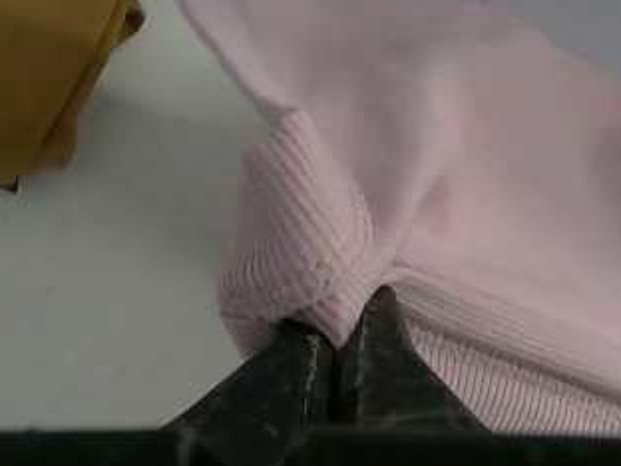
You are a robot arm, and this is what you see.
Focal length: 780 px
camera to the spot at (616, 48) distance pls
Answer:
About 66.9 cm
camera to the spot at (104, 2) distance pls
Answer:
About 47.2 cm
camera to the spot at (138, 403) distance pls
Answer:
About 49.0 cm
